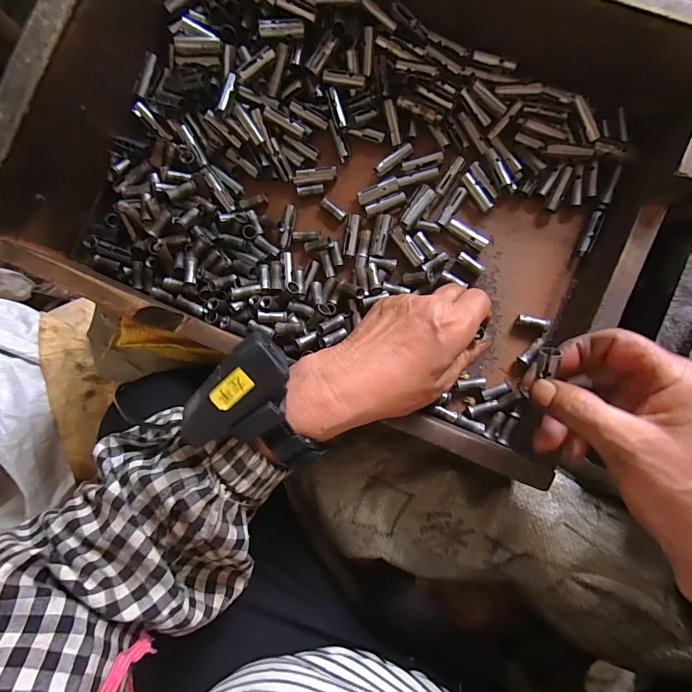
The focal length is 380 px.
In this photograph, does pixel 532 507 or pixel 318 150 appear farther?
pixel 318 150

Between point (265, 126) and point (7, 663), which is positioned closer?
point (7, 663)

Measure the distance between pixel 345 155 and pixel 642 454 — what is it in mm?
308

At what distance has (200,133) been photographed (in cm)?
35.1

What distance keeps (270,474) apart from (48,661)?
13.5 centimetres

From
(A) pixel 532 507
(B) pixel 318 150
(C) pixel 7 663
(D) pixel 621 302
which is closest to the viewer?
(C) pixel 7 663

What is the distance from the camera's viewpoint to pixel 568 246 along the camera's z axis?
13.07 inches

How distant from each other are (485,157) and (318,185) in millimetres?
146

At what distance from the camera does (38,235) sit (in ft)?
1.031

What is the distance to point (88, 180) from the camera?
0.335 m

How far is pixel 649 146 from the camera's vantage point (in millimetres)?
299

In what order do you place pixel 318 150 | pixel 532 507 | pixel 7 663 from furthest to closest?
pixel 318 150, pixel 532 507, pixel 7 663

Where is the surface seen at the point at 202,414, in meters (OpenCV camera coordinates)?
(-0.080, 0.038, 0.215)

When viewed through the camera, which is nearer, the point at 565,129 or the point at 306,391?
the point at 306,391

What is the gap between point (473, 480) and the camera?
13.08 inches

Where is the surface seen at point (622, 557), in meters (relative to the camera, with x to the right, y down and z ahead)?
(0.219, 0.168, 0.304)

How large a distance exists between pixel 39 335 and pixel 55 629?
0.483 meters

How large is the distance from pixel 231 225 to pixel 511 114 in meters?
0.258

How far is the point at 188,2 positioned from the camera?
331mm

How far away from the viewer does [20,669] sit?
0.594 ft

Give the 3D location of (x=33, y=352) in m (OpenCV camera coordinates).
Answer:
(-0.440, 0.009, 0.541)

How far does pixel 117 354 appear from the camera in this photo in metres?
0.408

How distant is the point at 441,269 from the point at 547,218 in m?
0.102
